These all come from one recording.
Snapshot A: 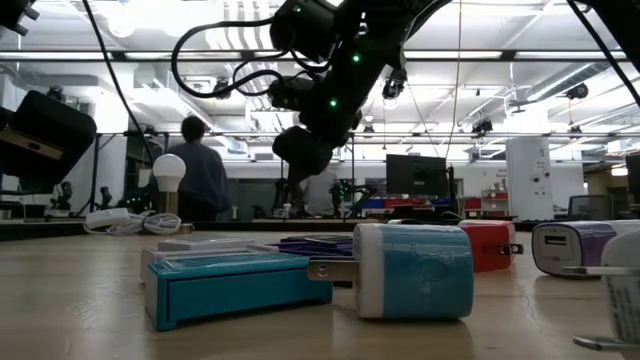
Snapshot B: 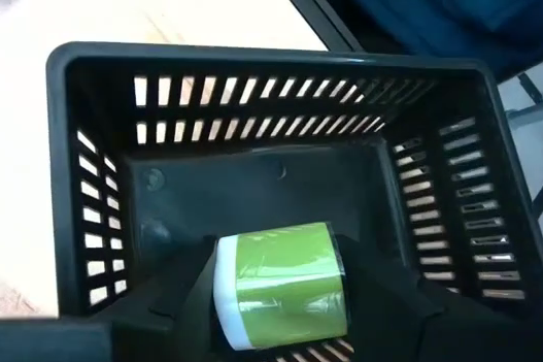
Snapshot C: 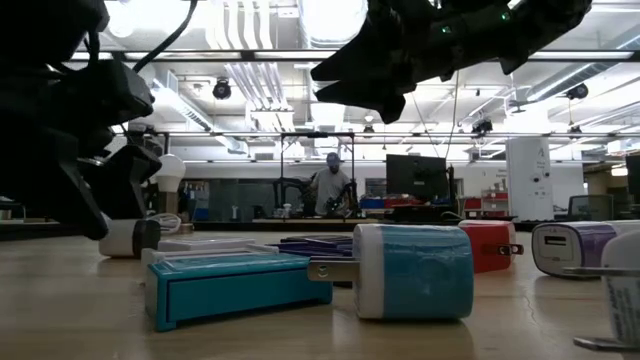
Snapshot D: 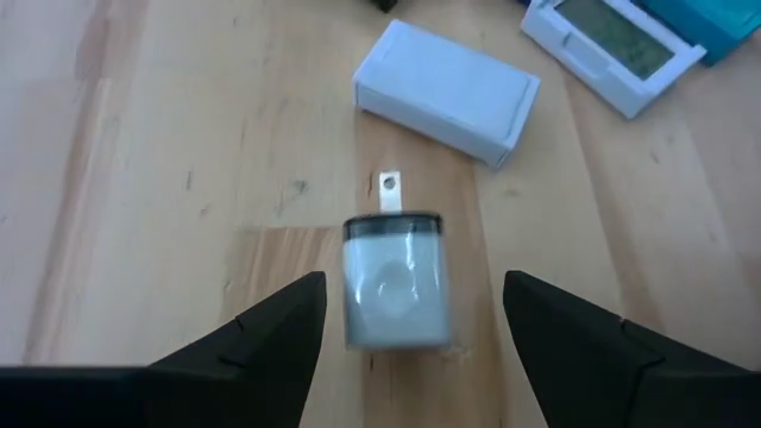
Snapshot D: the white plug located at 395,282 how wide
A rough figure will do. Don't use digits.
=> three centimetres
